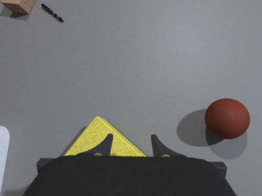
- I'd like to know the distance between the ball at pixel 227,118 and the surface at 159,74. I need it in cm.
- 10.3 centimeters
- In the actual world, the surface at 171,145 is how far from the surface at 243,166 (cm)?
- 7.3 centimeters
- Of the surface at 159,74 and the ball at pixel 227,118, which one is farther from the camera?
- The surface at 159,74
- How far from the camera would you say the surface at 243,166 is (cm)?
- 19.4 centimeters
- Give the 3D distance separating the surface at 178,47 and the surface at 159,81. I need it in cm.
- 5.1 centimeters
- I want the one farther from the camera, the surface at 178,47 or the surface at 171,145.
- The surface at 178,47
